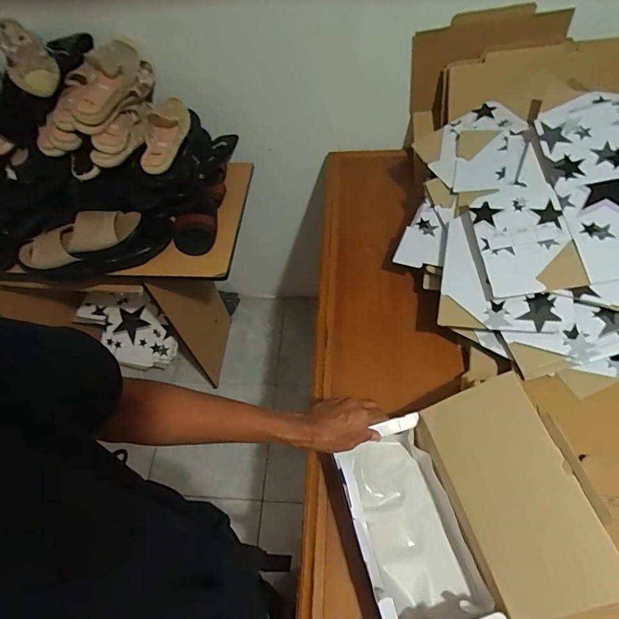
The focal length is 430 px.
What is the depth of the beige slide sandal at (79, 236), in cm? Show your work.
Edge pixels: (19, 263), (139, 213)
True span ≈ 29.4 cm
Apparent span = √((139 - 19)² + (263 - 213)²) = 130 px
Distance = focal length × true span / apparent span = 430 × 29.4 / 130 = 97.2 cm
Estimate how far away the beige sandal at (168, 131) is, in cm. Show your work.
Edge pixels: (171, 98), (158, 175)
True span ≈ 17.6 cm
Apparent span = √((171 - 158)² + (175 - 98)²) = 78 px
Distance = focal length × true span / apparent span = 430 × 17.6 / 78 = 97.0 cm
